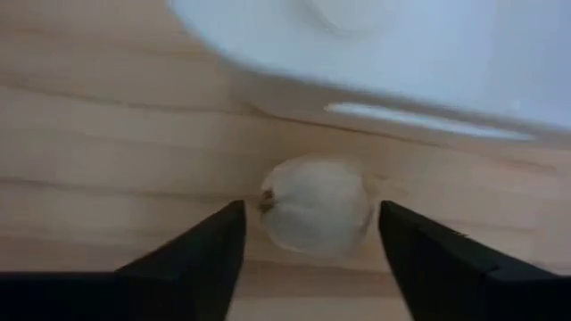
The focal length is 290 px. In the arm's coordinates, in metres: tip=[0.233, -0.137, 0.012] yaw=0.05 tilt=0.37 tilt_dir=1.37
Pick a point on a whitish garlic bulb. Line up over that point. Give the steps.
Whitish garlic bulb: pixel (316, 204)
Where the gripper would land: (316, 212)
Offset right in the picture ≈ -0.001 m
Offset up in the picture ≈ 0.003 m
Picture right, in the arm's axes = (cos(yaw), sin(yaw)) = (cos(0.05), sin(0.05)) = (0.999, 0.050)
Picture up, in the arm's axes = (-sin(yaw), cos(yaw)) = (-0.050, 0.999)
Move = offset right × picture right + offset up × picture up = -0.001 × (0.999, 0.050) + 0.003 × (-0.050, 0.999) = (-0.001, 0.003) m
Goal = tip + move = (0.233, -0.137) + (-0.001, 0.003) = (0.232, -0.134) m
Distance to move = √((-0.001)² + 0.003²) = 0.003 m
Lined up to begin with (within 0.02 m)? 0.003 < 0.02, so yes
